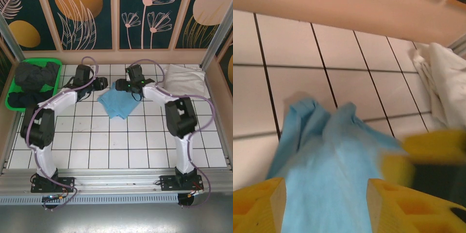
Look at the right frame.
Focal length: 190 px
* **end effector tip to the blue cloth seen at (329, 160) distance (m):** 0.120
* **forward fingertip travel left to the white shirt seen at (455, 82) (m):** 0.317
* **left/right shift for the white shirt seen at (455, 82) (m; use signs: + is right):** 0.270
